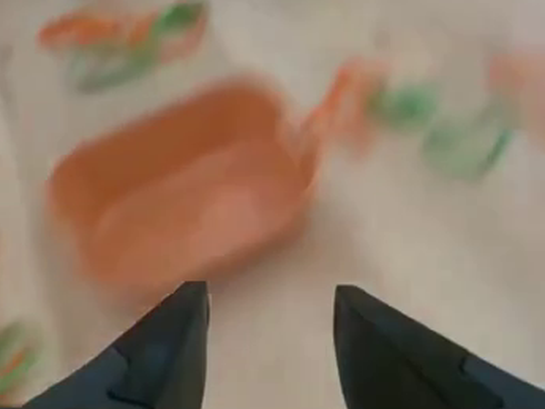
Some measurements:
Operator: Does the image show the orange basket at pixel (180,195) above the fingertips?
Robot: Yes.
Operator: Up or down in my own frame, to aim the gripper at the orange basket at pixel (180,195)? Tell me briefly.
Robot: Move down.
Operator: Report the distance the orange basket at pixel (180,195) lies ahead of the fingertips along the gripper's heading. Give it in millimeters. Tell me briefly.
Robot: 248 millimetres or so.
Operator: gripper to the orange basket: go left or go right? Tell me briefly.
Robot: My answer: left.
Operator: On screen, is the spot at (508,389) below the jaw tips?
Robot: Yes.
